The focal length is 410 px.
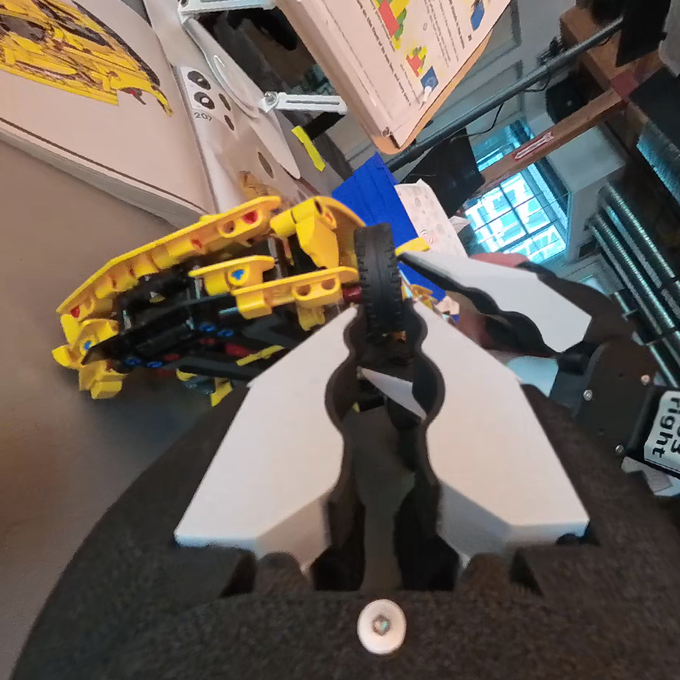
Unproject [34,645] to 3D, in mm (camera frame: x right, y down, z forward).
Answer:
(-37, 39, 57)

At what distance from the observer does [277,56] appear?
3.274 metres

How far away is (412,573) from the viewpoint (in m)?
0.309

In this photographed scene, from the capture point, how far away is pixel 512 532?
61 mm

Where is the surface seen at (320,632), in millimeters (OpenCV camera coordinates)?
(-2, 36, 49)

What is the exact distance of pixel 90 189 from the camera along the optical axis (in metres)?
0.239

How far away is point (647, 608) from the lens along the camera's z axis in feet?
0.162

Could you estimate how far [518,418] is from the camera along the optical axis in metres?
0.081

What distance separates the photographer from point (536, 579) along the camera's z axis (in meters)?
0.056

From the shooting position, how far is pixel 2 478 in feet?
0.471

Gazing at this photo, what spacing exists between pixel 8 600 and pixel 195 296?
0.333ft

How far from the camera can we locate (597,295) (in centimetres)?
18.7

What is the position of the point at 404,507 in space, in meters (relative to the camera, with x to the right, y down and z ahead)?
(0.062, 0.151, 0.358)

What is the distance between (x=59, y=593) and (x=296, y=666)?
0.120 feet

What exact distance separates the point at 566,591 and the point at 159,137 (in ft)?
1.074
